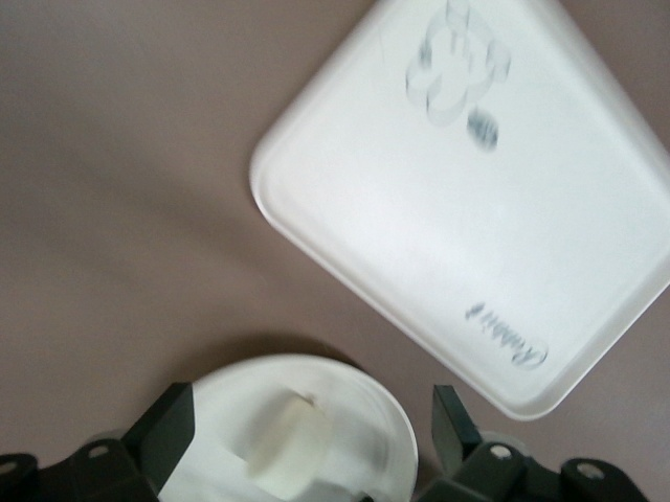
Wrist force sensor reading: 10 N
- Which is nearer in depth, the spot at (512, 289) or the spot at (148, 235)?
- Checking the spot at (512, 289) against the spot at (148, 235), the one with less depth is the spot at (148, 235).
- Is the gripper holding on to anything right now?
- No, its black jaws are open and don't appear to be gripping anything.
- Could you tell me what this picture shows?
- A robot's open black gripper is above a brownish surface with a rounded rectangular item decorated with faint drawings and a round dish holding a pale object.
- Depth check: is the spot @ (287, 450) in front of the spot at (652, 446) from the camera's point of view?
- yes
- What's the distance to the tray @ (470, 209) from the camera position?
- Seen from the camera, the tray @ (470, 209) lies at a depth of 27.5cm.
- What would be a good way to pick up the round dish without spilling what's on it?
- Grip it gently by the rim and keep it level while lifting so the pale object doesn't slide off.
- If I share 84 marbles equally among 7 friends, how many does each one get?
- Each friend gets 12 marbles.
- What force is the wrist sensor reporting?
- The wrist force sensor is reporting 10 N.
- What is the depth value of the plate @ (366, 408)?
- The distance between the lens and the plate @ (366, 408) is 29.6cm.
